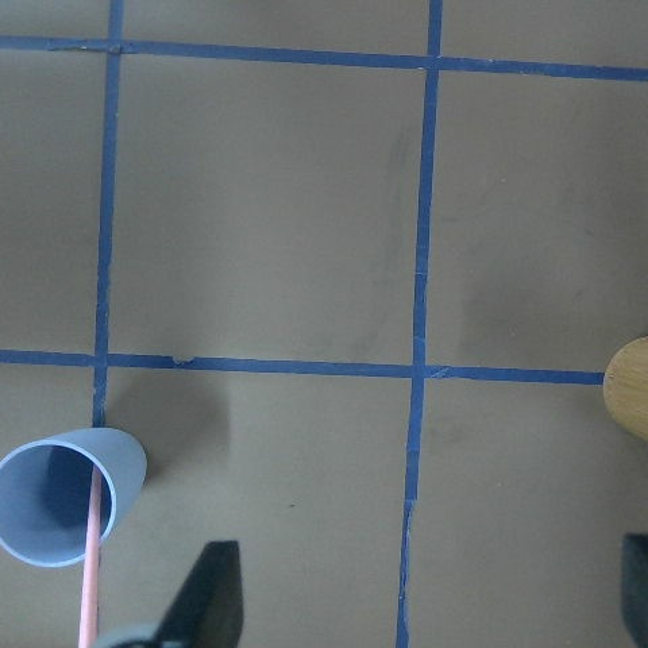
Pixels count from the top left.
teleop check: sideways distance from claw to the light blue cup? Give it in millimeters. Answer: Roughly 249 mm left.
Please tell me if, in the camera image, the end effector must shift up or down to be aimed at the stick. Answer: Camera frame says down.
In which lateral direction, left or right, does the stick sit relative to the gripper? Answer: Easy: left.
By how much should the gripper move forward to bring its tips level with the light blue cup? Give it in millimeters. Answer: 262 mm ahead.
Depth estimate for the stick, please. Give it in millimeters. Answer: The depth is 396 mm.
